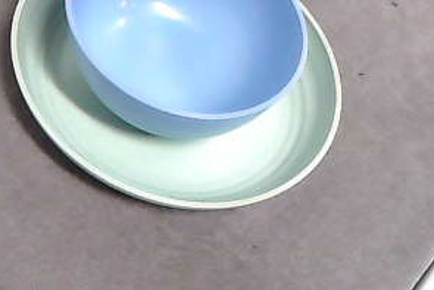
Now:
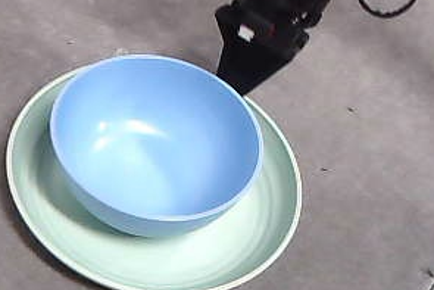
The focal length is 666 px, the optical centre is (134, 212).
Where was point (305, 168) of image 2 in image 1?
[341, 71]
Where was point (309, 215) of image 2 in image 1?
[342, 127]
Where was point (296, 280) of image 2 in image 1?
[323, 201]
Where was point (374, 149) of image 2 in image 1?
[417, 53]
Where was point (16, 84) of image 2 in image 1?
out of view
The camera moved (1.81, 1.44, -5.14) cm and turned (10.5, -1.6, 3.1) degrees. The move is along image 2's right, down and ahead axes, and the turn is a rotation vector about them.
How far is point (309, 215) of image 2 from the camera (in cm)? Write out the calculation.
Same point in image 1: (342, 127)
Lens distortion: small
Without the rotation = (342, 127) rotated by (-10.5, 1.6, -3.1) degrees = (359, 238)
Disparity in x = 359 - 309 = 50 px
Pixels from centre = 359 - 134 = 225 px
Depth = (focal length × move right - pixels from centre × move ahead) / disparity = (666 × 1.81 - 225 × (-5.14)) / 50 = (1205.46 - (-1156.5)) / 50 = 2361.96 / 50 = 47.2 cm
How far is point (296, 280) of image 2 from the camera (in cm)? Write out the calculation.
Same point in image 1: (323, 201)
Lens distortion: small
Without the rotation = (323, 201) rotated by (-10.5, 1.6, -3.1) degrees = (348, 313)
Disparity in x = 348 - 296 = 52 px
Pixels from centre = 348 - 134 = 214 px
Depth = (focal length × move right - pixels from centre × move ahead) / disparity = (666 × 1.81 - 214 × (-5.14)) / 52 = (1205.46 - (-1099.96)) / 52 = 2305.42 / 52 = 44.3 cm
